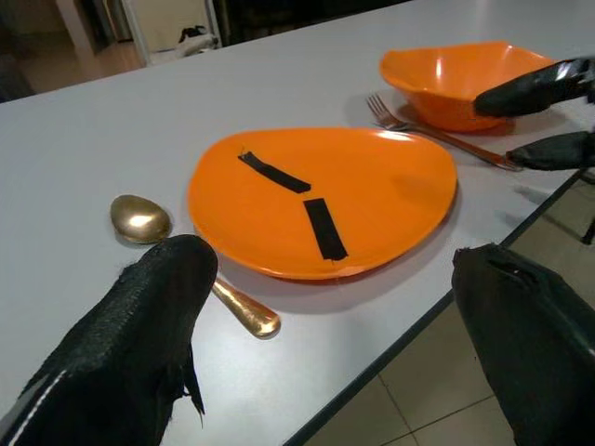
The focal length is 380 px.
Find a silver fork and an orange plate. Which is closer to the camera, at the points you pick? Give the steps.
Silver fork: at (387, 120), depth: about 42.1 cm
Orange plate: at (387, 185), depth: about 32.6 cm
Depths: 32.6 < 42.1
Answer: orange plate
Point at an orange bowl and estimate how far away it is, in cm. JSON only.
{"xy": [441, 81], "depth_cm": 46.3}
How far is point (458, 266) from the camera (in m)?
0.10
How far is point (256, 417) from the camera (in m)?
0.19
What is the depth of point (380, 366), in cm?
21.1
